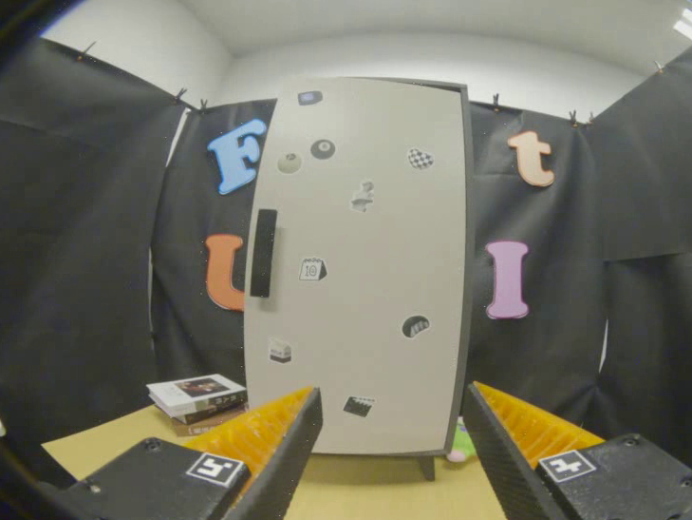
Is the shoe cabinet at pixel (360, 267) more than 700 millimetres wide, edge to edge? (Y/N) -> N.
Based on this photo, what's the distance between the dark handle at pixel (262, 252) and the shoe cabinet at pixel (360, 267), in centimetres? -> 16 centimetres.
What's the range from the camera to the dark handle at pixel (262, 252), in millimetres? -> 480 millimetres.
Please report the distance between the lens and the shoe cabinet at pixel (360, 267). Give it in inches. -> 20 inches.
